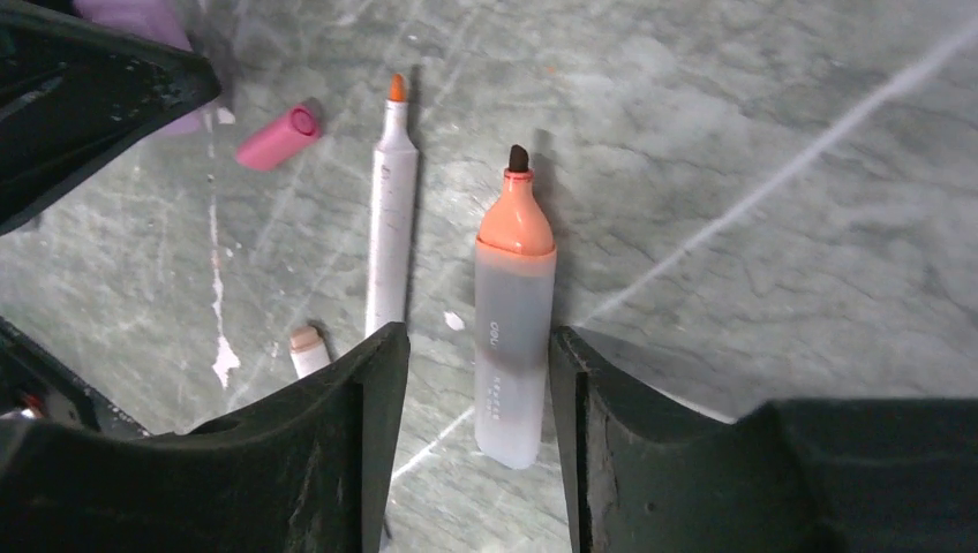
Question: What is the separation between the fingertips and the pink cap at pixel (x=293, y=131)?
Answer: 3.4 in

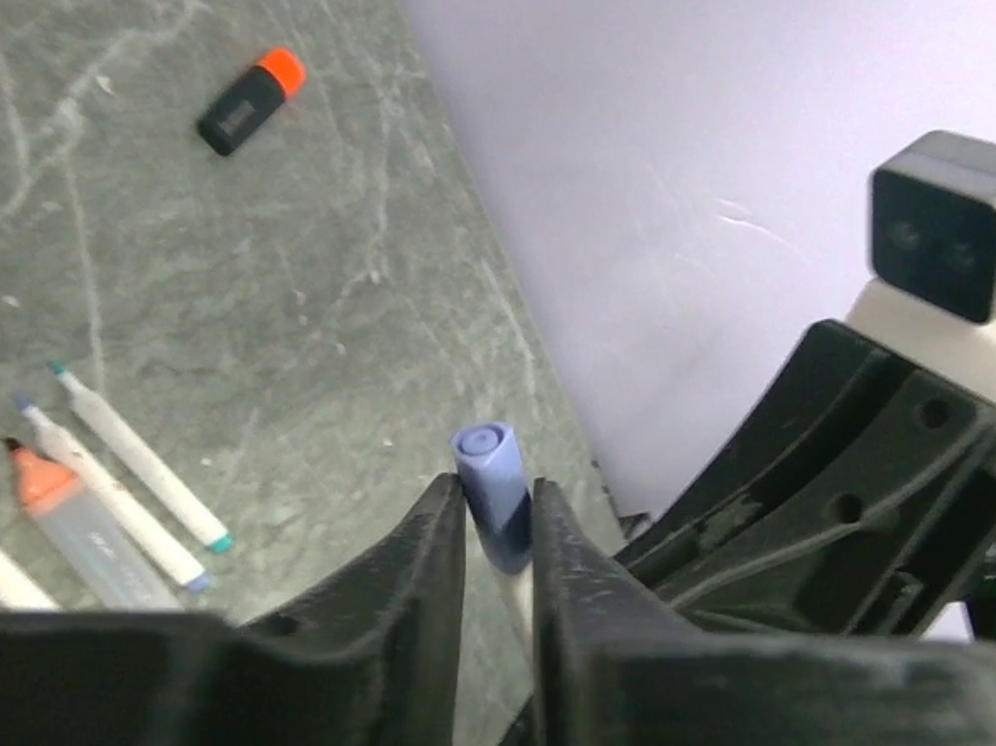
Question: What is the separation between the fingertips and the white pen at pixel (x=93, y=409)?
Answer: 9.8 in

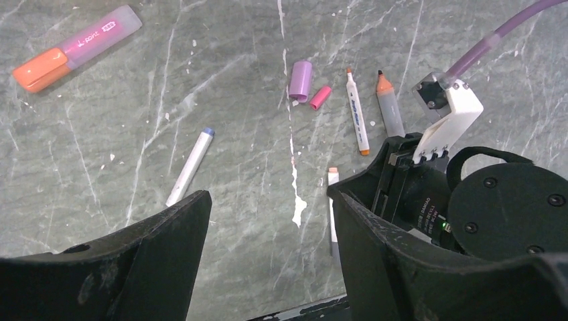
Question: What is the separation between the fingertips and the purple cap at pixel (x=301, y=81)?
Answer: 8.2 in

